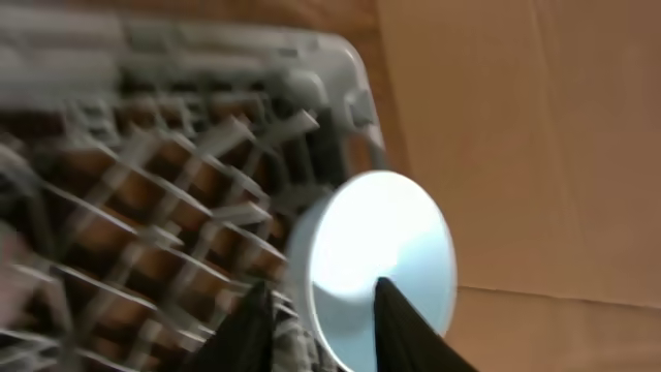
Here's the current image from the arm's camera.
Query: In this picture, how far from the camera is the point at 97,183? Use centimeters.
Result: Roughly 22.1 cm from the viewpoint.
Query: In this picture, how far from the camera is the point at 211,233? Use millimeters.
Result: 260 mm or so.
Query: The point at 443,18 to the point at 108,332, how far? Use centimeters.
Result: About 41.3 cm apart.
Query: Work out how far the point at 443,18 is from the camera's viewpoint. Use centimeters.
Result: Close to 36.3 cm.
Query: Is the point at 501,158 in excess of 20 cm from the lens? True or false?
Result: true
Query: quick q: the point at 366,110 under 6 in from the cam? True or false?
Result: false
